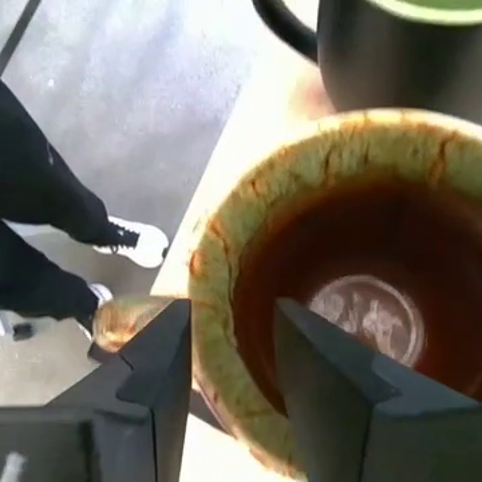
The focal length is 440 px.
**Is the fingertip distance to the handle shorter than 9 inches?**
Yes

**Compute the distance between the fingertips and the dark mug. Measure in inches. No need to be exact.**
~4 inches

